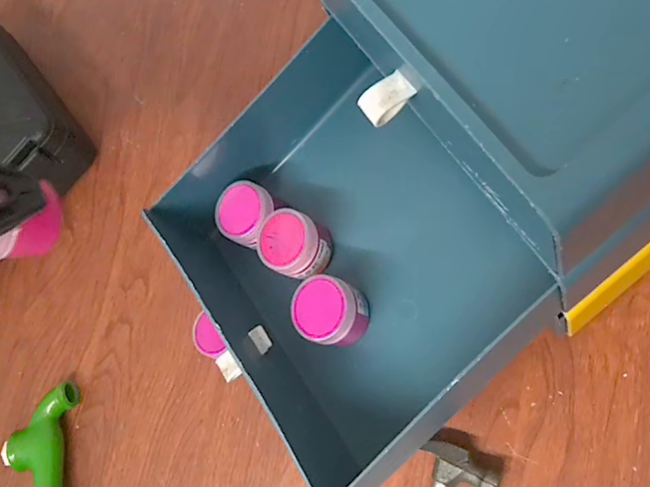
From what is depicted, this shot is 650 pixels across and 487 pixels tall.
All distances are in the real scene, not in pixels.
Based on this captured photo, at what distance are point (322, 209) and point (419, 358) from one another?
105mm

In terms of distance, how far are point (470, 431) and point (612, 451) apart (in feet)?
0.26

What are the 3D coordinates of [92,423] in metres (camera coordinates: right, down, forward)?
(-0.169, 0.121, 0.506)

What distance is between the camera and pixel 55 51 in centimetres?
61.2

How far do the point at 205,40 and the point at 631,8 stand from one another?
407mm

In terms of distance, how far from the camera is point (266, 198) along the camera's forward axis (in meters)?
0.40

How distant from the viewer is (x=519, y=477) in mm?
393

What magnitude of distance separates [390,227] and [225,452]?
188 millimetres

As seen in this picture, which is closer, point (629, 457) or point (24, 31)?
point (629, 457)

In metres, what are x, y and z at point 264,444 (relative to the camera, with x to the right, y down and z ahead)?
(-0.040, 0.123, 0.455)

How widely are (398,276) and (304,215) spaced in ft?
0.21

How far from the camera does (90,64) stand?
59.4cm

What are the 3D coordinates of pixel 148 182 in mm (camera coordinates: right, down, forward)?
(-140, -47, 542)

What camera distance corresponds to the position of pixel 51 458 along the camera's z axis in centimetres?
49.7

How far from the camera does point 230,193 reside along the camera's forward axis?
40.5 centimetres

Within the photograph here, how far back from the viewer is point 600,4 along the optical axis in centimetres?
21.7

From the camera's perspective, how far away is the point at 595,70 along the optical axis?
211mm

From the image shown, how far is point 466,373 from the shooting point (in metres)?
0.30

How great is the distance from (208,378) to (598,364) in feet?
0.85
